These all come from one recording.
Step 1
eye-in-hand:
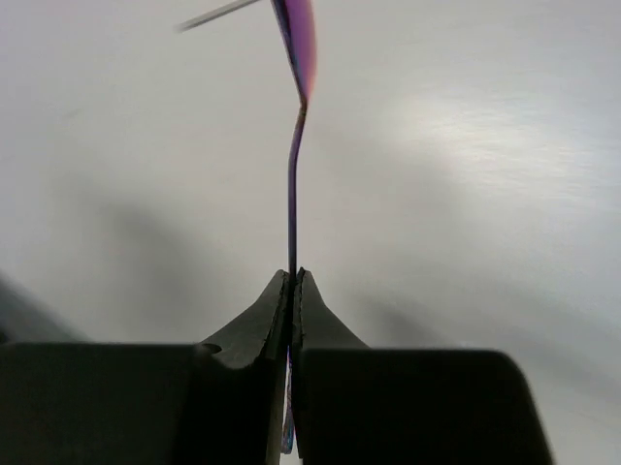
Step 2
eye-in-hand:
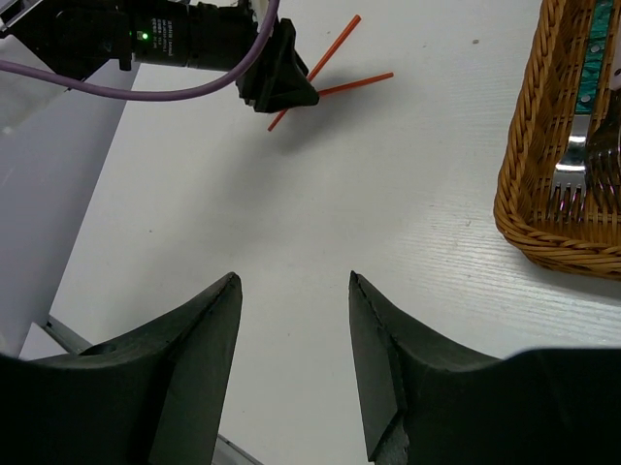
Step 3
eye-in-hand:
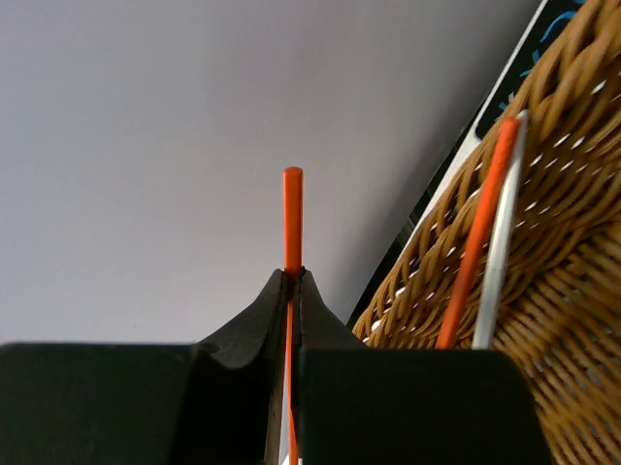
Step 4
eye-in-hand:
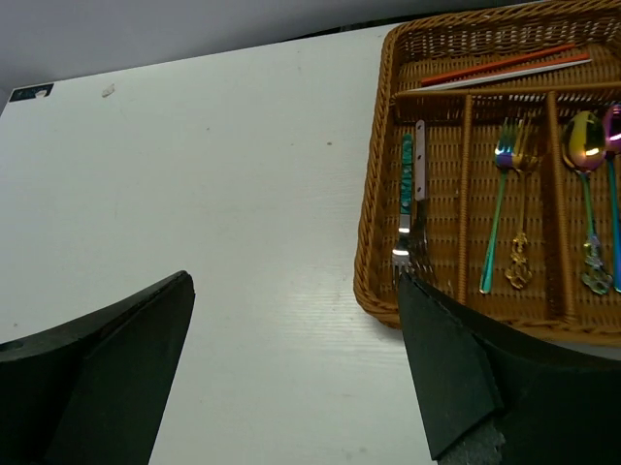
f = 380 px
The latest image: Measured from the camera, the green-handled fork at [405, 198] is 17.7 inches away.
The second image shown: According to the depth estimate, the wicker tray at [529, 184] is 11.9 inches from the camera.
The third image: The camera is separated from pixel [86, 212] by 8.0 inches.
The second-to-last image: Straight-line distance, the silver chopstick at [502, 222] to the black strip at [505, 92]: 4.2 inches.
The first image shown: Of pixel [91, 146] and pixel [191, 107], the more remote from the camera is pixel [91, 146].
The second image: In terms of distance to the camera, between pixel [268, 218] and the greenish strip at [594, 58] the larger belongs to pixel [268, 218].
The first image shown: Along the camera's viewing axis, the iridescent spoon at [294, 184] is 10.8 inches out.
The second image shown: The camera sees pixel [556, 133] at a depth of 12.5 inches.
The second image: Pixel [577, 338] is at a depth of 11.0 inches.
